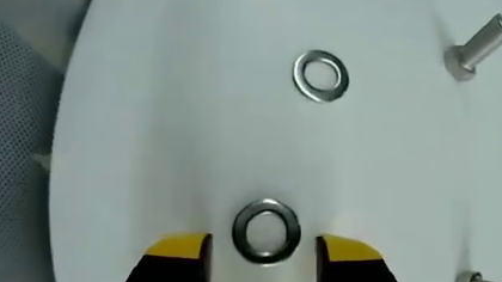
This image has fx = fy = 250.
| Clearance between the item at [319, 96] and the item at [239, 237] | 6.0 cm |
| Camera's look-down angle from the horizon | 76° |
